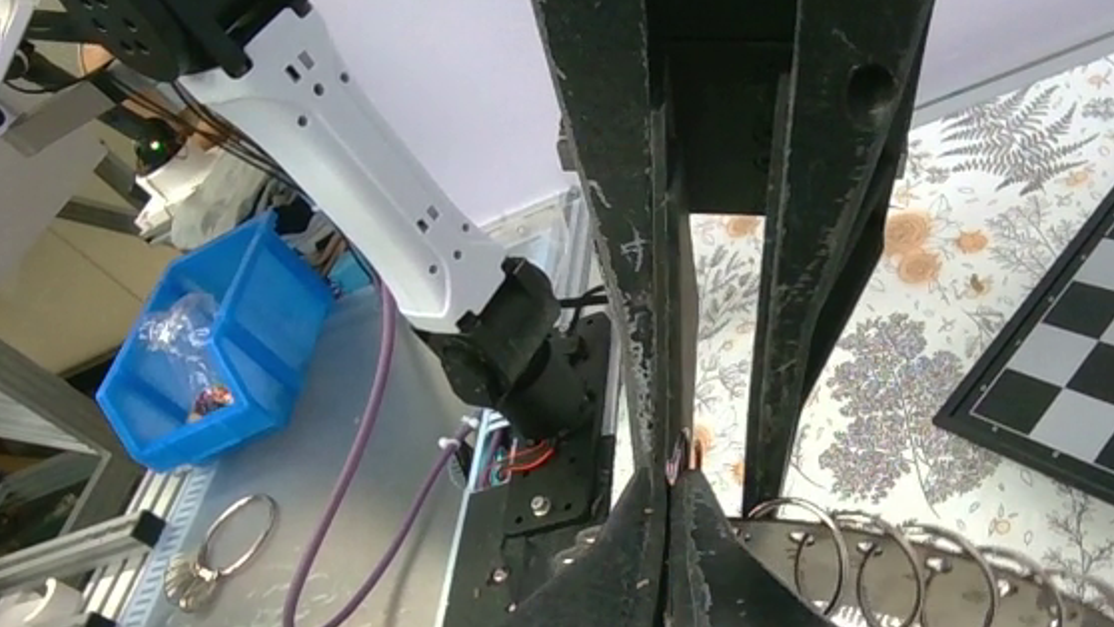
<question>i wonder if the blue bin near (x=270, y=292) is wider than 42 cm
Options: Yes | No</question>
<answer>No</answer>
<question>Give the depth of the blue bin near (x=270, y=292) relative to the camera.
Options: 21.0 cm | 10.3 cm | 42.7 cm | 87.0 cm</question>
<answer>87.0 cm</answer>
